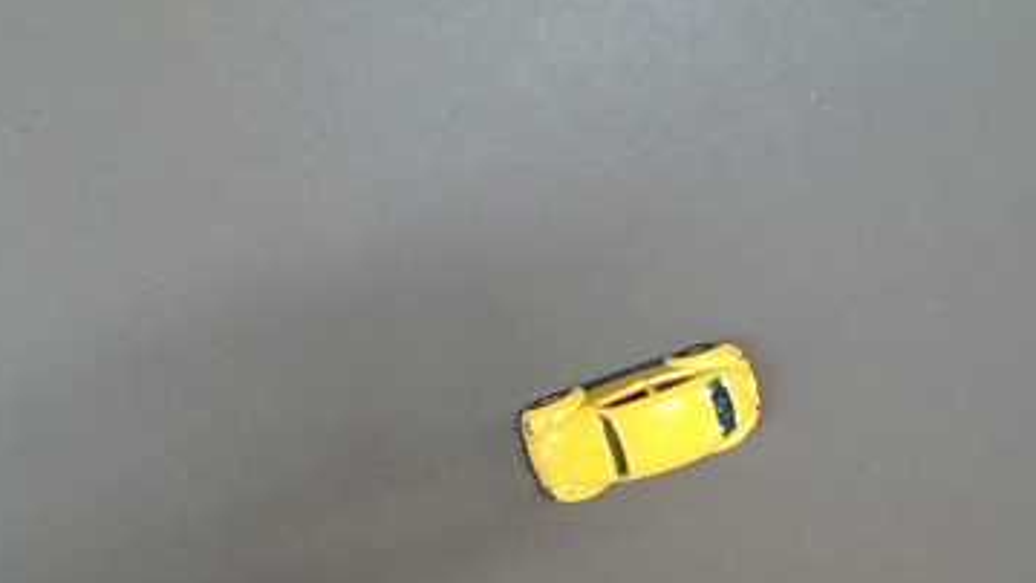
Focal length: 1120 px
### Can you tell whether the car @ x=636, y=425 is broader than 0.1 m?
no

